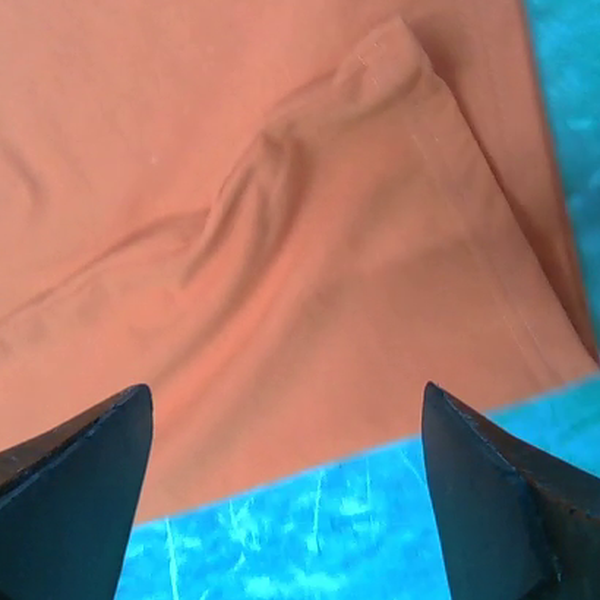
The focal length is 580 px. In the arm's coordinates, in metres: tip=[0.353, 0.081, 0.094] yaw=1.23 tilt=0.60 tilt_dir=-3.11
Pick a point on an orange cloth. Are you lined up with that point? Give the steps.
Orange cloth: pixel (37, 249)
Where the gripper would land if it went straight down: (344, 312)
Error right in the picture ≈ -0.134 m
Error up in the picture ≈ 0.019 m
Picture right, in the arm's axes = (cos(yaw), sin(yaw)) = (cos(1.23), sin(1.23)) = (0.334, 0.942)
Picture up, in the arm's axes = (-sin(yaw), cos(yaw)) = (-0.942, 0.334)
Move = error right * picture right + error up * picture up = -0.134 * (0.334, 0.942) + 0.019 * (-0.942, 0.334) = (-0.063, -0.120) m
Goal = tip + move = (0.353, 0.081) + (-0.063, -0.120) = (0.290, -0.039) m
Distance to move = sqrt((-0.063)^2 + (-0.120)^2) = 0.136 m
Lined up (within 0.02 m)? 0.136 >= 0.02, so no
